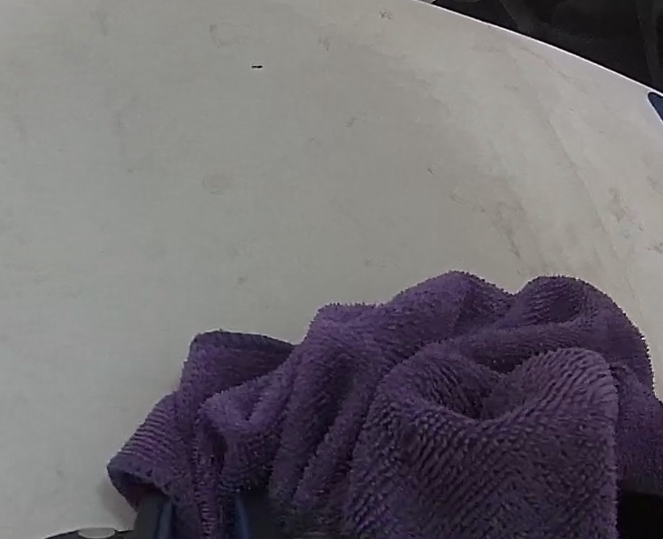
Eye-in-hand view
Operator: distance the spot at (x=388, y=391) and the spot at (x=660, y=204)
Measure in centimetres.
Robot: 32.5cm
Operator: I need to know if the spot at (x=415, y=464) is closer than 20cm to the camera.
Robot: yes
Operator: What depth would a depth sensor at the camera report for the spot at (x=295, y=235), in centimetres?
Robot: 24.3cm
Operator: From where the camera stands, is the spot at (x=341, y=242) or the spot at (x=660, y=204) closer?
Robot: the spot at (x=341, y=242)
